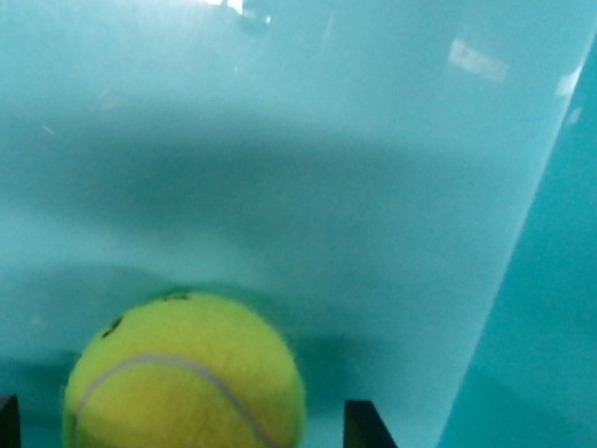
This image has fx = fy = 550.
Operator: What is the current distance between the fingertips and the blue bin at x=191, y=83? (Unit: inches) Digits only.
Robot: 3.9
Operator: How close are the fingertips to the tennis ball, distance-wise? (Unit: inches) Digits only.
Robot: 0.8
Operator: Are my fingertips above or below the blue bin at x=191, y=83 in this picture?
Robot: below
